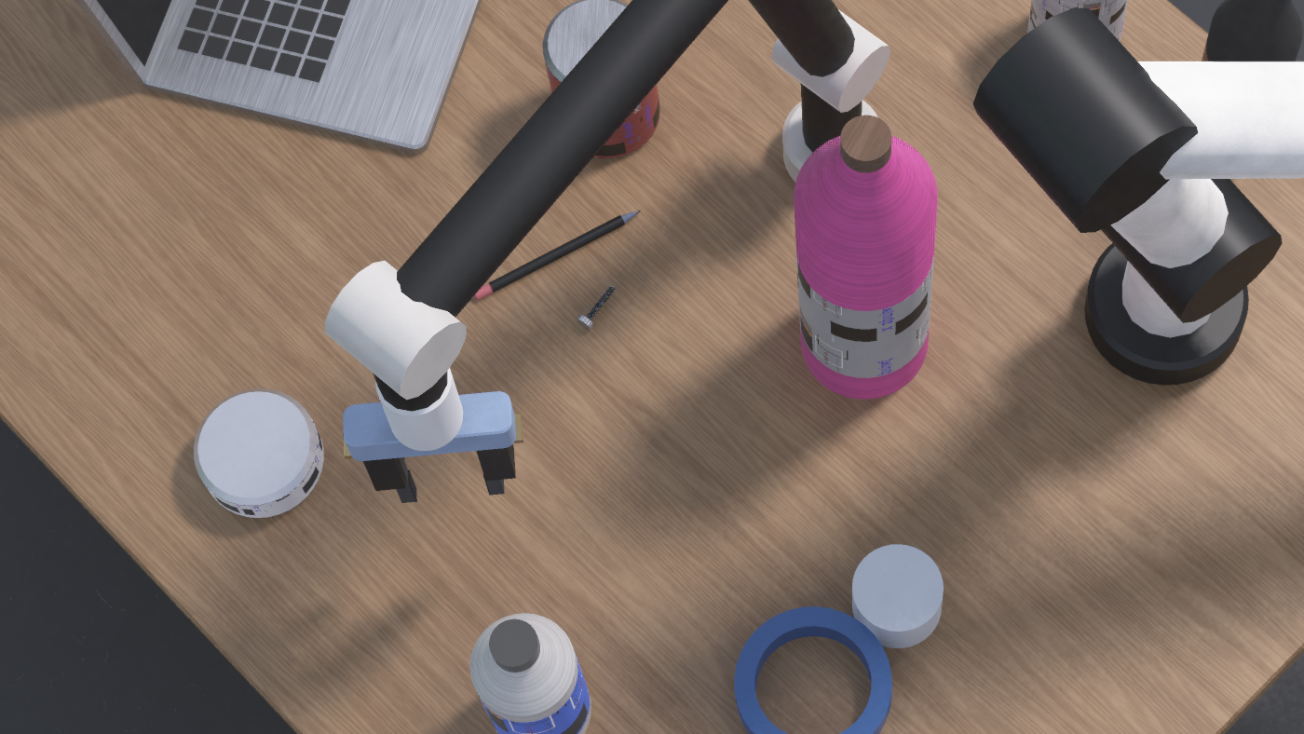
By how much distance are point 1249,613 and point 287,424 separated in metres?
0.656

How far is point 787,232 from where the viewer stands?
74.83 inches

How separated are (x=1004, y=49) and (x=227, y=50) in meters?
0.565

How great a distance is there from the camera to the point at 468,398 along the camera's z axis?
1.620m

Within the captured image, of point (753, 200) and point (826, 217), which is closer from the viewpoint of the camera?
point (826, 217)

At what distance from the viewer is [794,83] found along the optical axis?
1.944 m

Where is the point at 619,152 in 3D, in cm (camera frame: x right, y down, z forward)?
(-2.3, -15.3, 192.0)

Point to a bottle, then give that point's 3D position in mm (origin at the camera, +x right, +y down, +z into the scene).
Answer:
(530,677), at (-75, 190, 1653)

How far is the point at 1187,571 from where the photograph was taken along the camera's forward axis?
5.868ft

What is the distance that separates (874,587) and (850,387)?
0.150 metres

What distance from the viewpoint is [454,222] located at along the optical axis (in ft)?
4.877

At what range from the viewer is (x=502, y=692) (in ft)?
5.450

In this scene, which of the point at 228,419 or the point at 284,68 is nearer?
the point at 228,419

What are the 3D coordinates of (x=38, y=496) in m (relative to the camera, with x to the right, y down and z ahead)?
(-0.573, 0.121, 2.519)

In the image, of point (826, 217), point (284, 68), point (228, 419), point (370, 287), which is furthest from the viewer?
point (284, 68)

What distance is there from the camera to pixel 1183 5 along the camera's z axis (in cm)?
262.6

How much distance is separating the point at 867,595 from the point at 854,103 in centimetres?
32.5

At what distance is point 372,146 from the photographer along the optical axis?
1.949 meters
